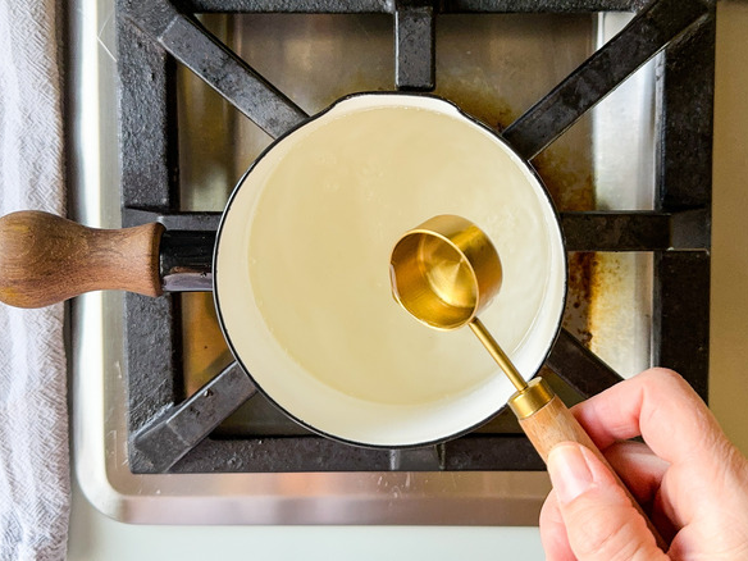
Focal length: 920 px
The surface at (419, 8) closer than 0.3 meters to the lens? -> No.
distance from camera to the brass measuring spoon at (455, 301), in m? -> Approx. 0.368 meters.
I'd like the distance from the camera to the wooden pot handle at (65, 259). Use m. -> Approx. 0.348 meters.
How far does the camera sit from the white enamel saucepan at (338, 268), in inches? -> Approx. 16.6 inches.
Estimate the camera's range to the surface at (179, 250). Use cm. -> Approx. 35.2 centimeters.
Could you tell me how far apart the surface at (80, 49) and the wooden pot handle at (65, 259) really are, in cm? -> Approx. 12.9 centimeters.
